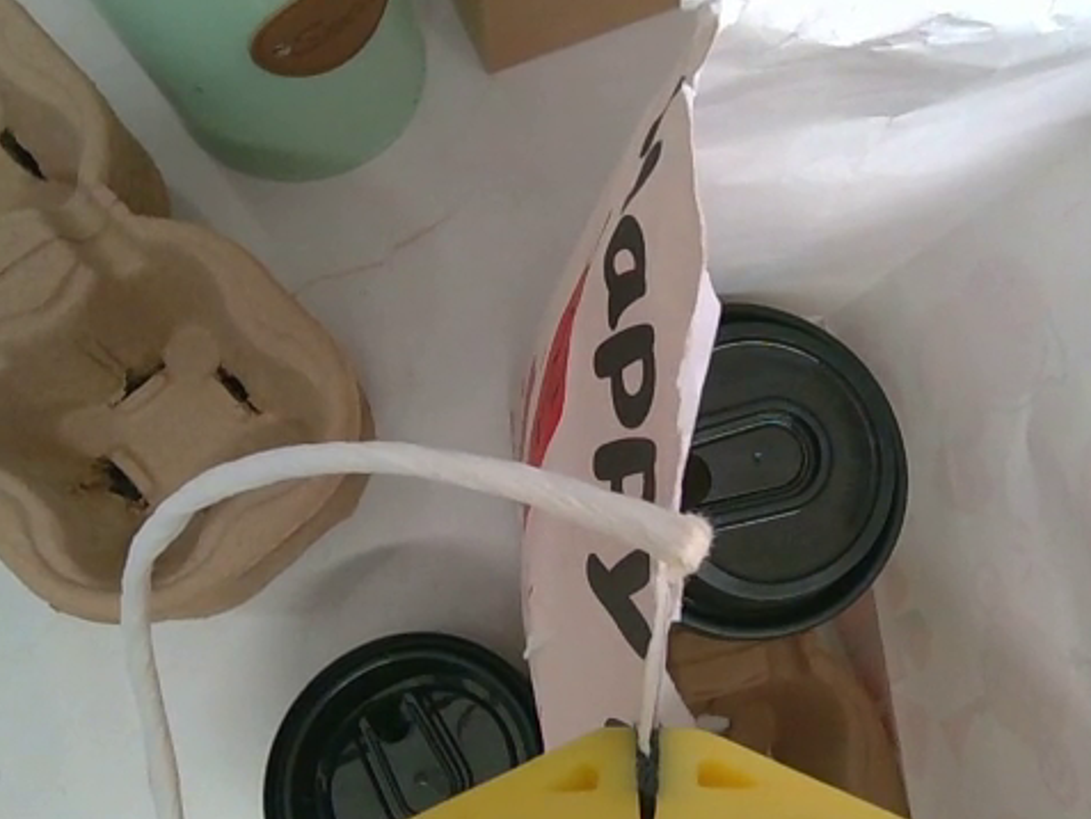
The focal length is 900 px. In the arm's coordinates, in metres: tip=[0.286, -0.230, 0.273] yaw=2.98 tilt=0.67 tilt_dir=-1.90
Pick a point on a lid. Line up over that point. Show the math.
Lid: pixel (410, 719)
Going straight down, the gripper lands at: (565, 675)
Gap right in the picture ≈ -0.053 m
Gap up in the picture ≈ -0.012 m
Picture right, in the arm's axes = (cos(yaw), sin(yaw)) = (cos(2.98), sin(2.98)) = (-0.987, 0.161)
Picture up, in the arm's axes = (-sin(yaw), cos(yaw)) = (-0.161, -0.987)
Move = gap right * picture right + gap up * picture up = -0.053 * (-0.987, 0.161) + (-0.012) * (-0.161, -0.987) = (0.054, 0.003) m
Target = tip + move = (0.286, -0.230) + (0.054, 0.003) = (0.340, -0.227) m
Distance to move = sqrt(0.054^2 + 0.003^2) = 0.054 m
Already lined up (within 0.02 m)? 0.054 >= 0.02, so no
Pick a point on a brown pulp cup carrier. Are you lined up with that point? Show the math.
Brown pulp cup carrier: pixel (99, 351)
Going straight down, the gripper lands at: (565, 675)
Gap right in the picture ≈ -0.146 m
Gap up in the picture ≈ 0.102 m
Picture right, in the arm's axes = (cos(yaw), sin(yaw)) = (cos(2.98), sin(2.98)) = (-0.987, 0.161)
Picture up, in the arm's axes = (-sin(yaw), cos(yaw)) = (-0.161, -0.987)
Move = gap right * picture right + gap up * picture up = -0.146 * (-0.987, 0.161) + 0.102 * (-0.161, -0.987) = (0.128, -0.124) m
Target = tip + move = (0.286, -0.230) + (0.128, -0.124) = (0.414, -0.354) m
Distance to move = sqrt(0.128^2 + (-0.124)^2) = 0.178 m
Lined up (within 0.02 m)? 0.178 >= 0.02, so no
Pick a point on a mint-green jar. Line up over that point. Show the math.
Mint-green jar: pixel (261, 8)
Going straight down, the gripper lands at: (565, 675)
Gap right in the picture ≈ -0.095 m
Gap up in the picture ≈ 0.198 m
Picture right, in the arm's axes = (cos(yaw), sin(yaw)) = (cos(2.98), sin(2.98)) = (-0.987, 0.161)
Picture up, in the arm's axes = (-sin(yaw), cos(yaw)) = (-0.161, -0.987)
Move = gap right * picture right + gap up * picture up = -0.095 * (-0.987, 0.161) + 0.198 * (-0.161, -0.987) = (0.062, -0.211) m
Target = tip + move = (0.286, -0.230) + (0.062, -0.211) = (0.348, -0.441) m
Distance to move = sqrt(0.062^2 + (-0.211)^2) = 0.220 m
Already lined up (within 0.02 m)? 0.220 >= 0.02, so no
